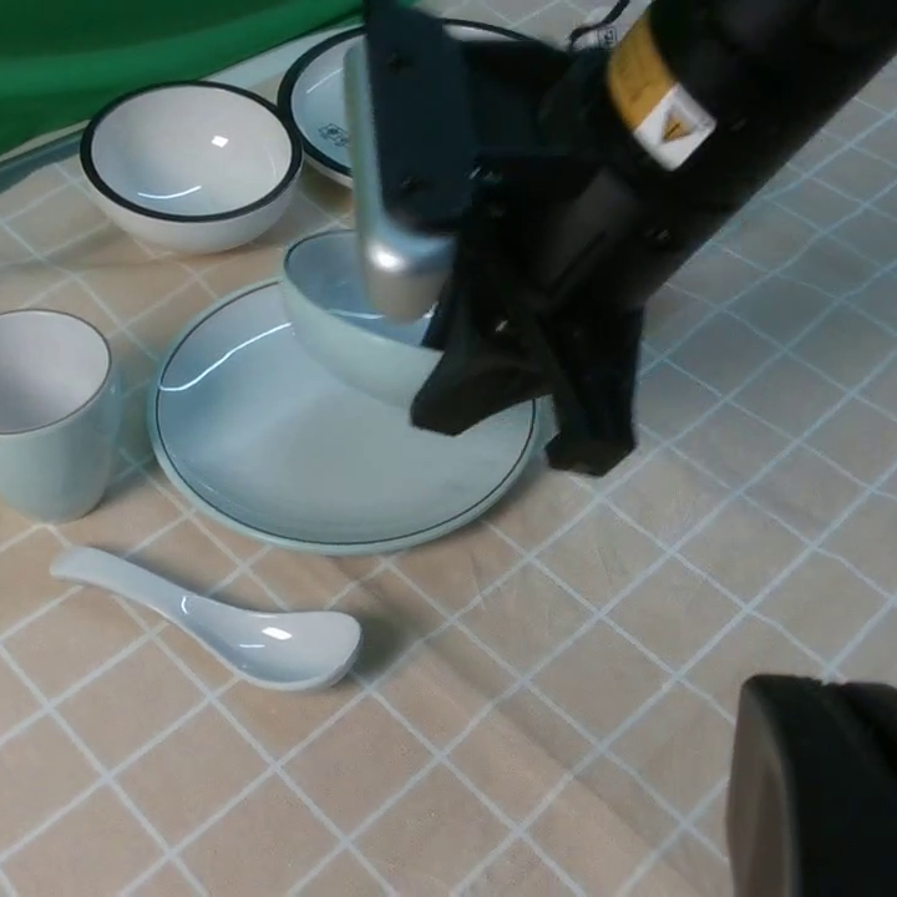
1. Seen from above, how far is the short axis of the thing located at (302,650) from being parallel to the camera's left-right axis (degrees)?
76
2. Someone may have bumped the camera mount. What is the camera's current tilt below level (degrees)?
49
